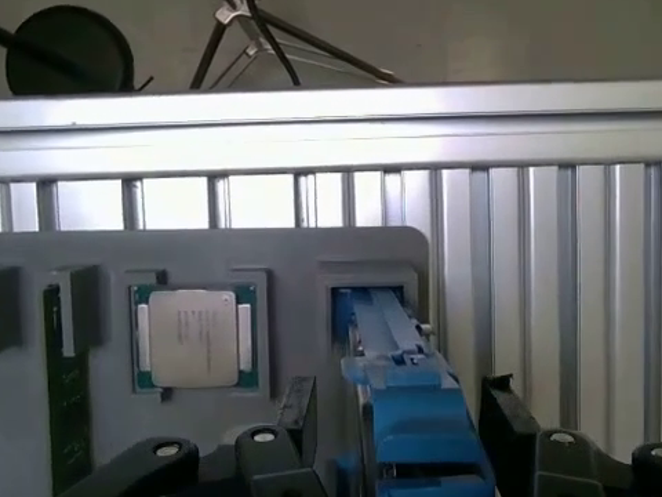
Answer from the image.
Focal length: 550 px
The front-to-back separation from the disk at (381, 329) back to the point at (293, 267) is 70 mm.
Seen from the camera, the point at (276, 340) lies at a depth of 246 mm.
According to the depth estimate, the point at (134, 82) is 1046 mm from the camera.
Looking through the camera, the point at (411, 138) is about 252 mm away.
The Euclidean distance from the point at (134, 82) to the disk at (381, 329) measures 1013 mm.
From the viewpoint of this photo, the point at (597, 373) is 255 mm away.
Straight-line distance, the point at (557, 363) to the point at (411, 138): 126 mm.
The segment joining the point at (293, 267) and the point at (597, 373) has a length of 152 mm.
